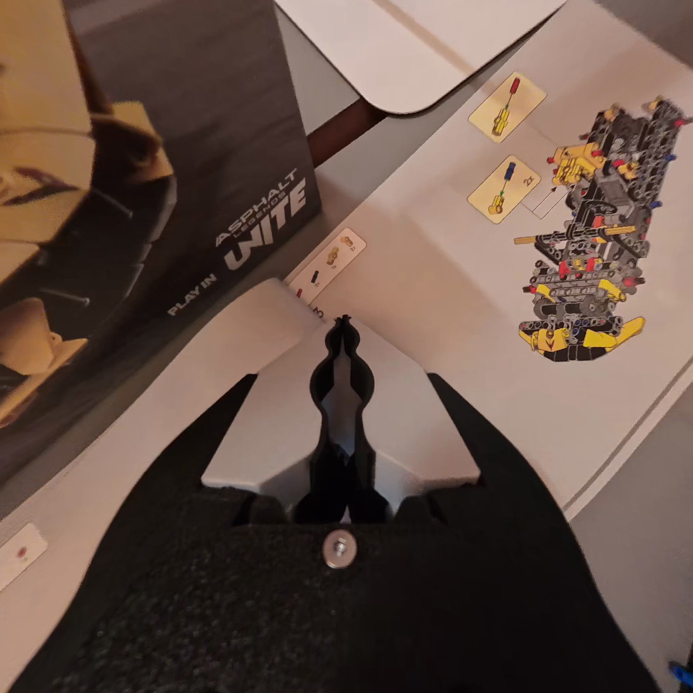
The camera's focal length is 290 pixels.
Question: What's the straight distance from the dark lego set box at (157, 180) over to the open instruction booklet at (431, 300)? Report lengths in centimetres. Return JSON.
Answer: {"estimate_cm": 12.9}

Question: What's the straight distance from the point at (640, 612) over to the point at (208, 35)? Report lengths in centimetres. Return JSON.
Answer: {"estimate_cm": 28.3}

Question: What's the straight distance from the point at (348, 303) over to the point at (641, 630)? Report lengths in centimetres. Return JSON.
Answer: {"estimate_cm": 21.6}

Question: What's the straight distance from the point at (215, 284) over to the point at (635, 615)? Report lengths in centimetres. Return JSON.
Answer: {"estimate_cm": 26.5}

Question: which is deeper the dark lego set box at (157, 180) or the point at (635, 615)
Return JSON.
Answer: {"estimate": "point at (635, 615)"}

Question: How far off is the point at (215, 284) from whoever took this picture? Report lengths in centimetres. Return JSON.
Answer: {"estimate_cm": 15.2}

